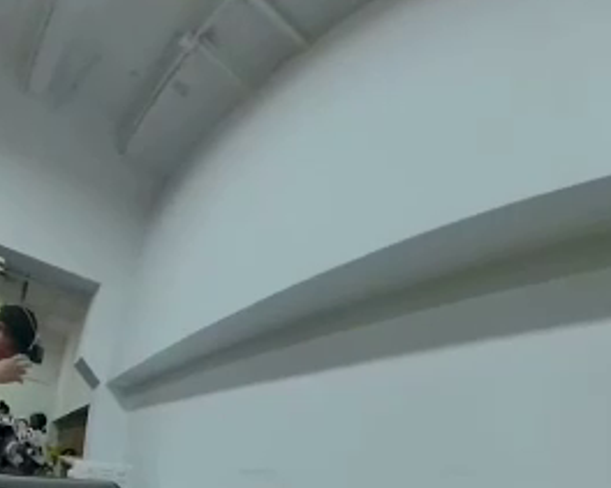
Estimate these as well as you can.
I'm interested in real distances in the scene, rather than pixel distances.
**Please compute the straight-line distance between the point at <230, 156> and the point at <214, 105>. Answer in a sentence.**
As the crow flies, the point at <230, 156> to the point at <214, 105> is 0.8 metres.

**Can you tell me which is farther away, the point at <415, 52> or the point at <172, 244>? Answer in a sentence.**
In terms of distance to the camera, between the point at <415, 52> and the point at <172, 244> the larger belongs to the point at <172, 244>.

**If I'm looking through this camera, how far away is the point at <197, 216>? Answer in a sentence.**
The distance between the lens and the point at <197, 216> is 1.8 metres.

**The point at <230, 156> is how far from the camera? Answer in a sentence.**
The photo places the point at <230, 156> at a depth of 1.9 metres.

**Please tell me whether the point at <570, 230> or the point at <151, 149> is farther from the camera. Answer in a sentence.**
Of the point at <570, 230> and the point at <151, 149>, the one with the larger depth is the point at <151, 149>.

